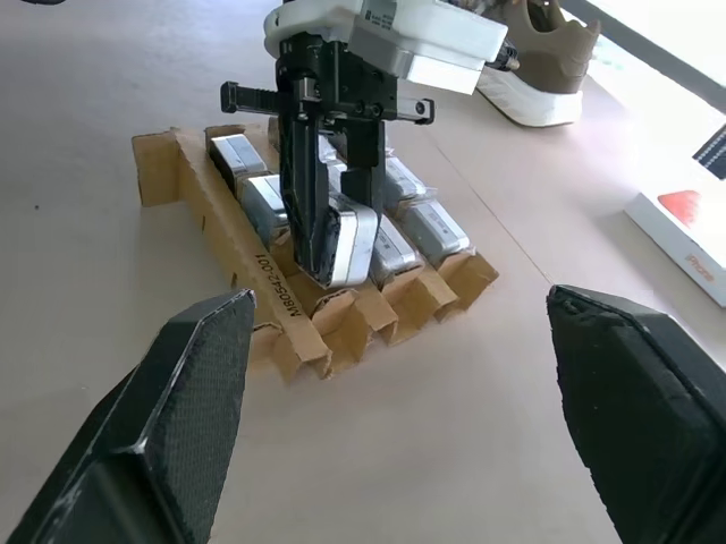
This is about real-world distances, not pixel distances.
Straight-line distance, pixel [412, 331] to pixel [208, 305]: 19.6 cm.
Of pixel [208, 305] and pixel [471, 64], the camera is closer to pixel [208, 305].
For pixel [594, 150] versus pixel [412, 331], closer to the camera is pixel [412, 331].
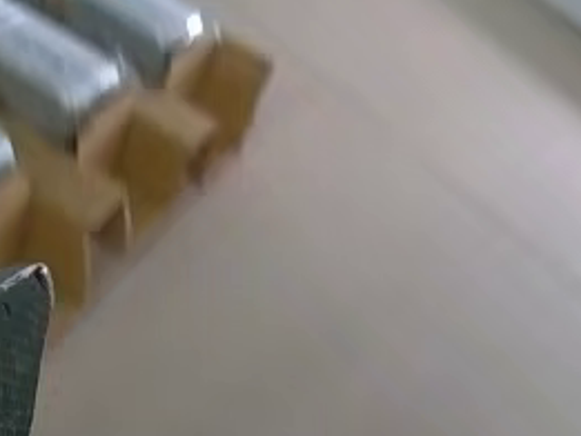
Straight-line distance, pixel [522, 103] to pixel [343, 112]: 9.1 cm.
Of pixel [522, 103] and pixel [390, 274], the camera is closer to pixel [390, 274].
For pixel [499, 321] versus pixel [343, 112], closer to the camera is pixel [499, 321].
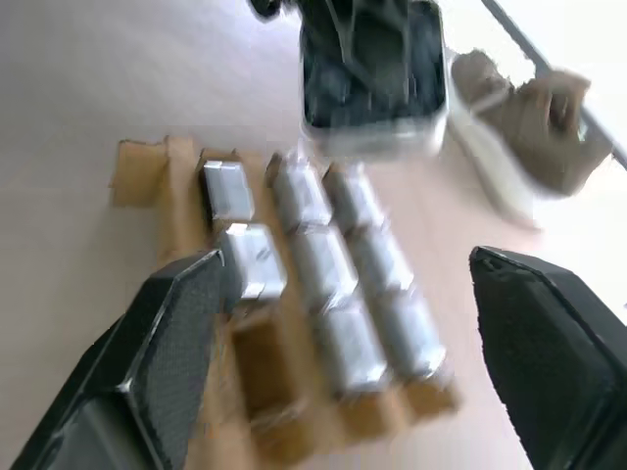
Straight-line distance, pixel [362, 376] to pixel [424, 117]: 12.0 cm.
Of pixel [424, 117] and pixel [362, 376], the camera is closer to pixel [424, 117].
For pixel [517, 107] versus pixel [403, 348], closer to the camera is pixel [403, 348].
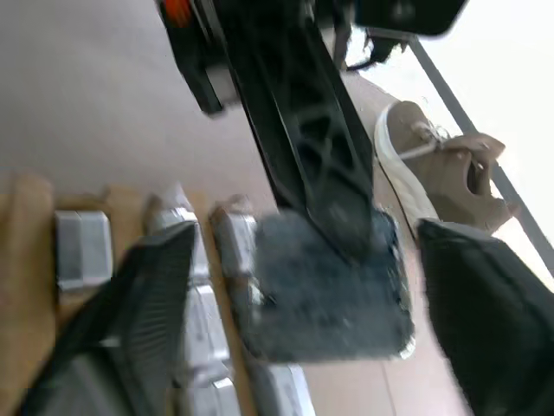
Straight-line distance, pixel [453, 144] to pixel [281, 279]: 40.1 cm.
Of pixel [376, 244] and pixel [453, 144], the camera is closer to pixel [376, 244].
